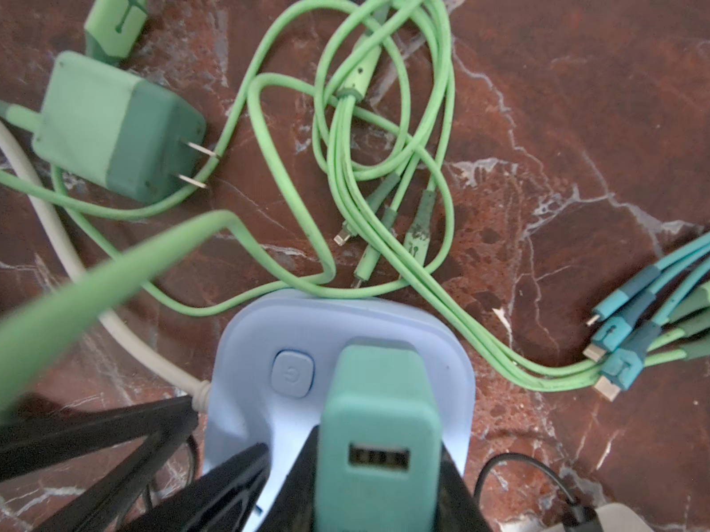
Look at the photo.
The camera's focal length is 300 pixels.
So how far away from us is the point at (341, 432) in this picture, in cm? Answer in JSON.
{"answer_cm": 6}
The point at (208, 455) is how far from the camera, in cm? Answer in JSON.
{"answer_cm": 12}
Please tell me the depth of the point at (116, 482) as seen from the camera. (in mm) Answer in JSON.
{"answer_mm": 109}
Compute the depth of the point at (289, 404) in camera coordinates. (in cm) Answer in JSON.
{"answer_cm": 11}
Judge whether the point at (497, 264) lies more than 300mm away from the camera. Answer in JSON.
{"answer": false}
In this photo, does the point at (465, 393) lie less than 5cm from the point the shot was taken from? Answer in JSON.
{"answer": false}
